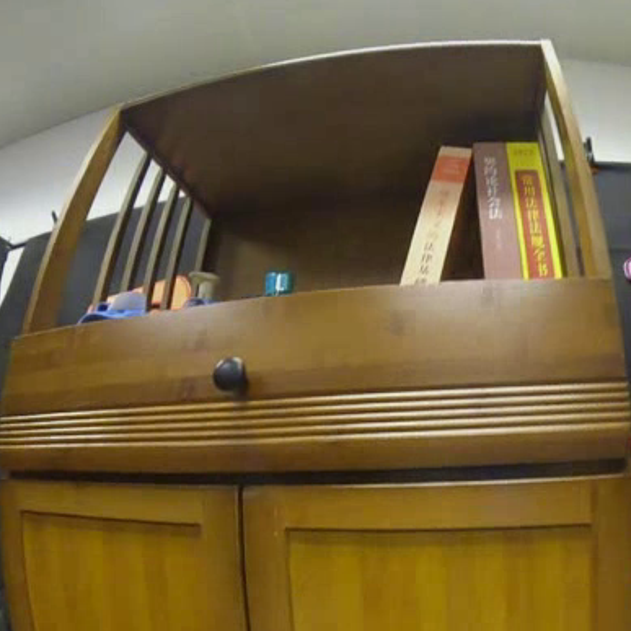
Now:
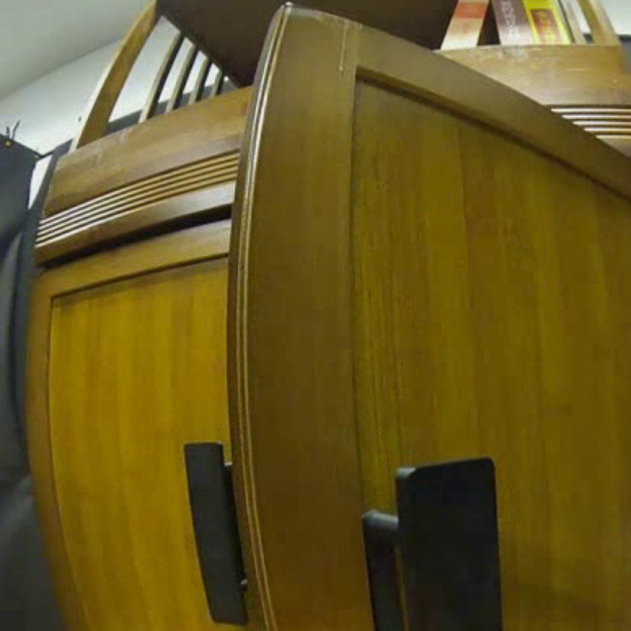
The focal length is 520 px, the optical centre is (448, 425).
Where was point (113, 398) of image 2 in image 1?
out of view
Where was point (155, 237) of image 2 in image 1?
[123, 484]
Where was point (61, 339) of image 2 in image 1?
[35, 557]
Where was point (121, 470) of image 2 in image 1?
out of view
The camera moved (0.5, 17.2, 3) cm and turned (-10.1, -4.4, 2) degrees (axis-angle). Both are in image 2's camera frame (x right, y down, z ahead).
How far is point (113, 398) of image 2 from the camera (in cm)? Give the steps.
Same point in image 1: out of view, so can't triangulate
Depth by eye ≈ 36.5 cm
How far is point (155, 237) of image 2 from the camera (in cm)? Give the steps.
Same point in image 1: (123, 484)
Lens distortion: too large to triangulate
Depth by eye ≈ 35.8 cm
